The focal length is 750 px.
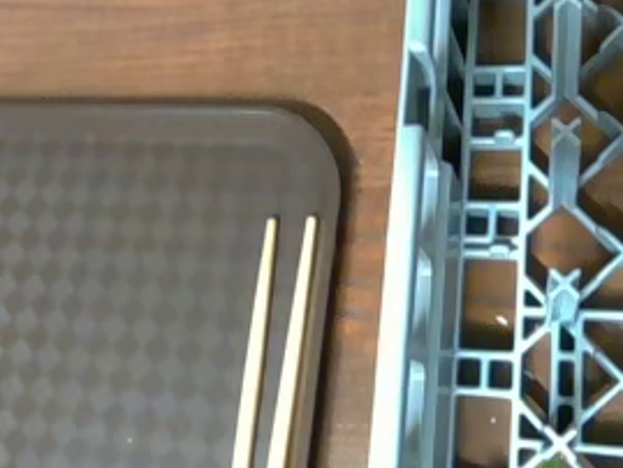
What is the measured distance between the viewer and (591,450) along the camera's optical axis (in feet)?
0.968

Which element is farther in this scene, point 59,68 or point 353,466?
point 59,68

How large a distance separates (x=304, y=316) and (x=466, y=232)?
85mm

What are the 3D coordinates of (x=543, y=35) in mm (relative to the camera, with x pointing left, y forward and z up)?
(-111, 354, 95)

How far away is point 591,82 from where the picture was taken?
0.346m

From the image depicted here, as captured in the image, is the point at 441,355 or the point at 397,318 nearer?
the point at 397,318

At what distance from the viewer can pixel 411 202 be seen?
10.11 inches

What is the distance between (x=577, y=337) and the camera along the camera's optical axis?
308 mm

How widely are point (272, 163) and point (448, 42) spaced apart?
118 millimetres

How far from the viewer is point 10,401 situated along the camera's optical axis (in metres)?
0.398

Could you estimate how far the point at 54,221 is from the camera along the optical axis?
1.371ft

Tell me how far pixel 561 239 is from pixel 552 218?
0.010 m

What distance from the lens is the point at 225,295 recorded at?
37.7 centimetres

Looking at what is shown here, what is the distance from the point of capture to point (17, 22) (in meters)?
0.466

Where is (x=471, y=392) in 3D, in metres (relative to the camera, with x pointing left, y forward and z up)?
(-0.068, 0.314, -0.067)

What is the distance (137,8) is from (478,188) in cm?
22.8

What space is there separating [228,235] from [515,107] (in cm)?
15.4

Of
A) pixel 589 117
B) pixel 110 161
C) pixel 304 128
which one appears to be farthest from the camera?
pixel 110 161

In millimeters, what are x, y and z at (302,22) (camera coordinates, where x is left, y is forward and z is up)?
(4, 407, 114)

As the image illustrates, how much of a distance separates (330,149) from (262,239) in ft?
0.184

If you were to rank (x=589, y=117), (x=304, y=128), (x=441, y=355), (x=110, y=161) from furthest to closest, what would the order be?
(x=110, y=161) > (x=304, y=128) > (x=589, y=117) > (x=441, y=355)

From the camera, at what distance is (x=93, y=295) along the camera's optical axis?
0.399 m
